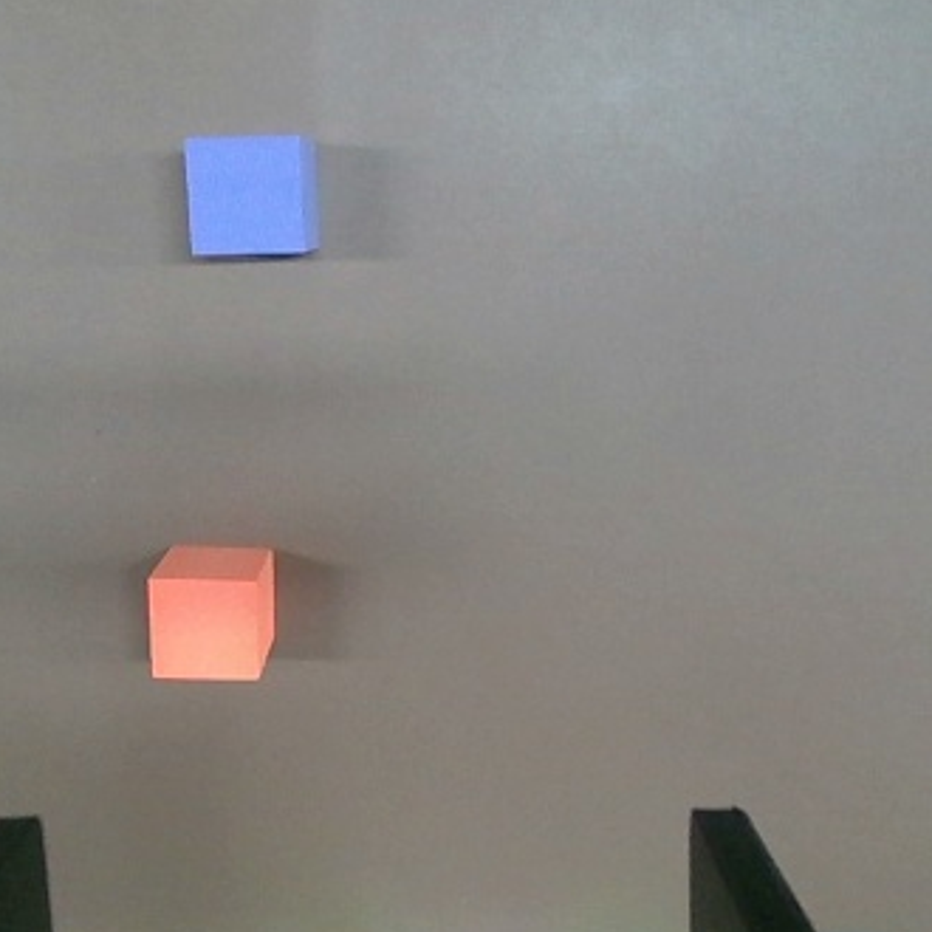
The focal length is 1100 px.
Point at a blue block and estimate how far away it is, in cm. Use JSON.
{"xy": [249, 187], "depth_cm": 56.4}
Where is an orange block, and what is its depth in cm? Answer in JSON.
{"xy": [213, 600], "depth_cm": 61.2}
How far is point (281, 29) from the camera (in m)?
0.60
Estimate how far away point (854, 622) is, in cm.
67.1
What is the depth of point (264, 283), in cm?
63.3
